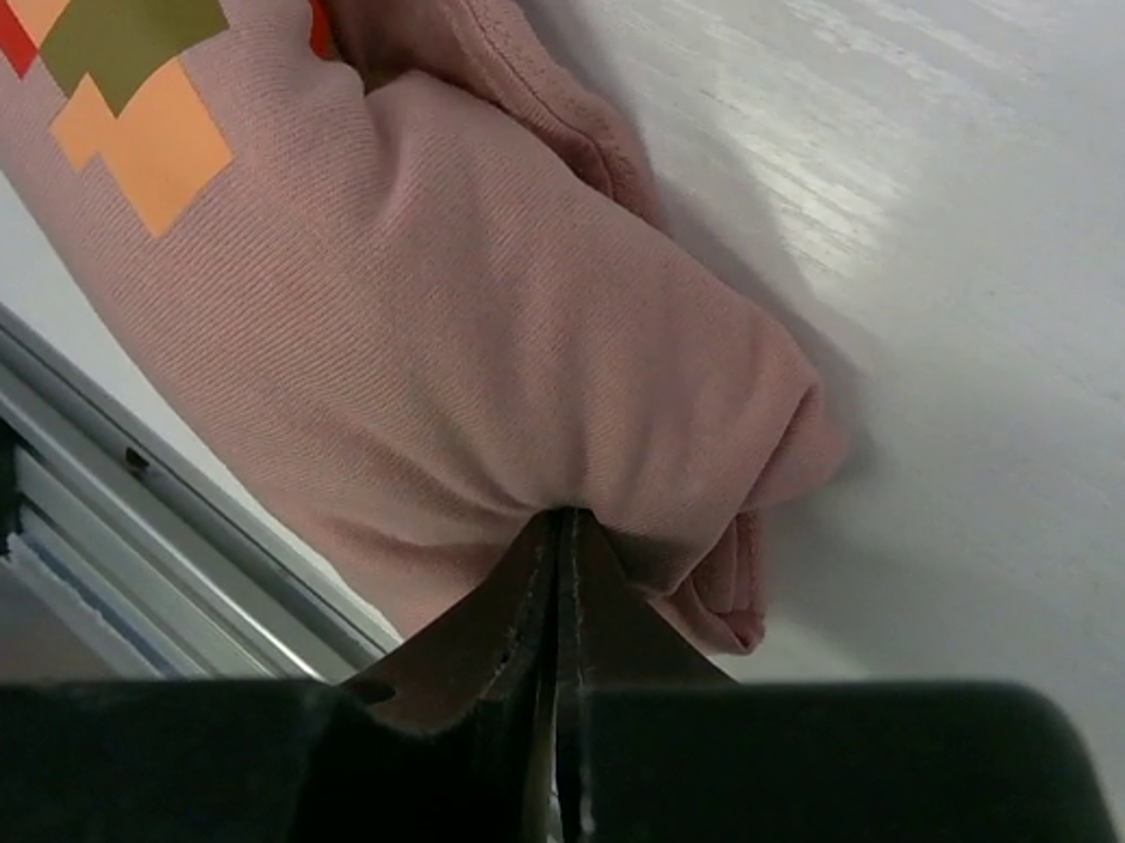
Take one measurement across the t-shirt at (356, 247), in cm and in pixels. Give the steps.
Real span ≈ 7.9 cm
Endpoints: (156, 386), (587, 89)
Span in pixels = √((587 - 156)² + (386 - 89)²) = 523 px
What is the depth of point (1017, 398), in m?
0.120
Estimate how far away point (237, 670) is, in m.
0.261
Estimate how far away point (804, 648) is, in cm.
15.3
